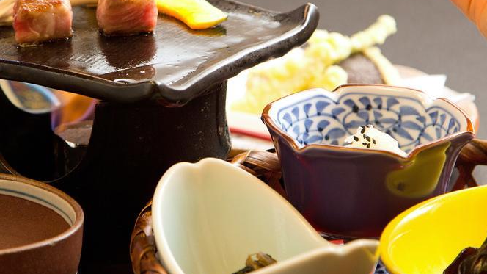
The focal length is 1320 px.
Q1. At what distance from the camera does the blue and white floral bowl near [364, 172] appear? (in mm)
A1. roughly 500 mm

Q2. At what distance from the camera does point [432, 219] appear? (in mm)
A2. roughly 496 mm

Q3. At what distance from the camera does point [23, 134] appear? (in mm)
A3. roughly 577 mm

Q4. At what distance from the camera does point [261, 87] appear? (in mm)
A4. roughly 813 mm

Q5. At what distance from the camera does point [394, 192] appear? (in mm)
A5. roughly 507 mm

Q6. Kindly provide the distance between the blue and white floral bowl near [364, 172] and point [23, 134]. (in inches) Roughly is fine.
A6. roughly 6 in

